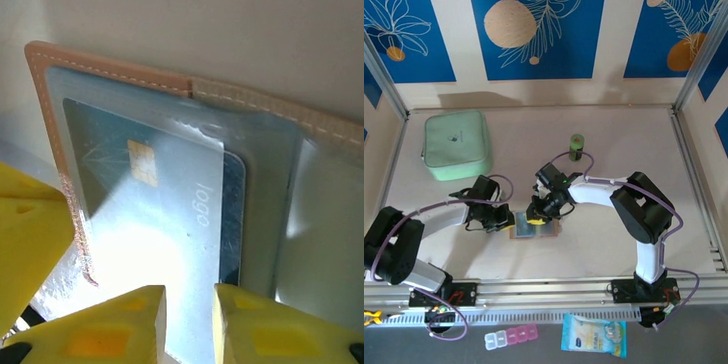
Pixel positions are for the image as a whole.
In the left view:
What lateral offset separates the blue credit card at pixel (158, 196) from the gripper's fingertips?
Answer: Left: 0.008 m
Along the approach direction, how far is the blue credit card at pixel (158, 196) past the fingertips?
Answer: 0.014 m
The blue credit card at pixel (158, 196): does the gripper go up or down in its camera picture to point straight at it?
a. up
b. down
Answer: a
